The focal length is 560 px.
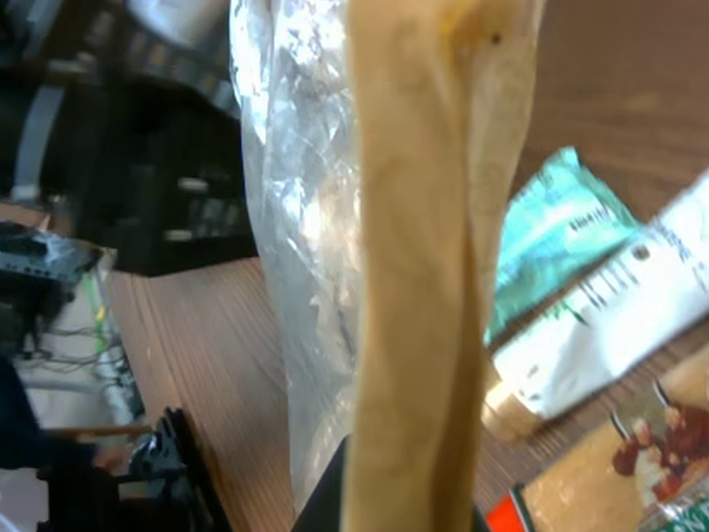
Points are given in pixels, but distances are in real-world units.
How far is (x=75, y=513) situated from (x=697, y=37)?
0.551 m

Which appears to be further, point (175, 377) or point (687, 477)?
point (175, 377)

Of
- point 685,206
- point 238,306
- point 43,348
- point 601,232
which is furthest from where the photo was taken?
point 43,348

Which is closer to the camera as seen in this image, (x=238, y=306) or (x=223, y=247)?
(x=223, y=247)

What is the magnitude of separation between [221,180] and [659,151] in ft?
0.886

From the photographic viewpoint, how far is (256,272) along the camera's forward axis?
63.0 centimetres

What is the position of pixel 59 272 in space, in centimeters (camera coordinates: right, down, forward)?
(-182.7, 3.7, 360.0)

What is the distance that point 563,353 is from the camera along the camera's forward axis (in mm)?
301

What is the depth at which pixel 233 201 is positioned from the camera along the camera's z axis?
231 millimetres

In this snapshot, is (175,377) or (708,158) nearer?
(708,158)

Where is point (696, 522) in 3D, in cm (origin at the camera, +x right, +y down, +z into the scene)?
(15.4, 11.5, 24.0)

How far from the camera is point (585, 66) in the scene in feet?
1.292

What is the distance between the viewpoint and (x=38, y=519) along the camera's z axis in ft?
1.371

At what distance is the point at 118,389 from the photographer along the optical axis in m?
3.099

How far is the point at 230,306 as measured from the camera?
2.124 feet

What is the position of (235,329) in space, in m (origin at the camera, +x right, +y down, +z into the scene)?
(-0.129, 0.069, 0.625)

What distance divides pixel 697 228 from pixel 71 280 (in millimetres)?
3906

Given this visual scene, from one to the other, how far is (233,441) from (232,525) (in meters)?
0.077

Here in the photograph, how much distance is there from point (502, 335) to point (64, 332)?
3.558 metres

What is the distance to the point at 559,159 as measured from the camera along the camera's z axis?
0.373 meters

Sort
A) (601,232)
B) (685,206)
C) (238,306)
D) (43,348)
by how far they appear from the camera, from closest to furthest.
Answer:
(685,206), (601,232), (238,306), (43,348)

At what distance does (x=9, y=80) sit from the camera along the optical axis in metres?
0.227

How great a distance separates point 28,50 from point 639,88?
34.6 cm
